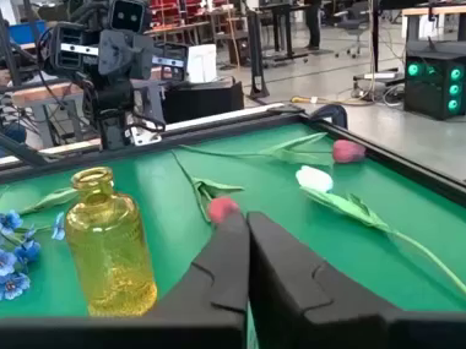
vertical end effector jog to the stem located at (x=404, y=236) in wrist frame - Down by 13.9 centimeters
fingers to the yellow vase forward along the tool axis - 12.3 centimeters
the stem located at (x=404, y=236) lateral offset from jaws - Right by 18.5 centimeters
